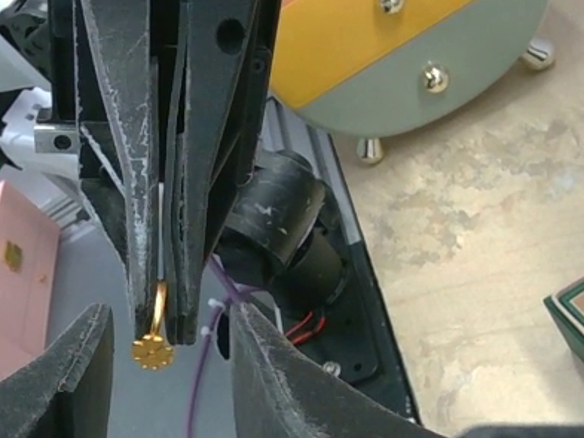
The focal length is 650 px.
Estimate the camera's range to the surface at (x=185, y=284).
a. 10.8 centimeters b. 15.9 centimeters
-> b
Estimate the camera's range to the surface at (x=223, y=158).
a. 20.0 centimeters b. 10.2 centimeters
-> a
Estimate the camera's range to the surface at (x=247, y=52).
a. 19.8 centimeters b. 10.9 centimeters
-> a
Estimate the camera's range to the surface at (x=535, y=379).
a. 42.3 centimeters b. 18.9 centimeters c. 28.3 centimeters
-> a
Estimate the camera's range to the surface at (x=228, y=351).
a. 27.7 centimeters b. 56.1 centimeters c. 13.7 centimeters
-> b
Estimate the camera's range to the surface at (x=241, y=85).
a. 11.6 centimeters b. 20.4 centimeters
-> b
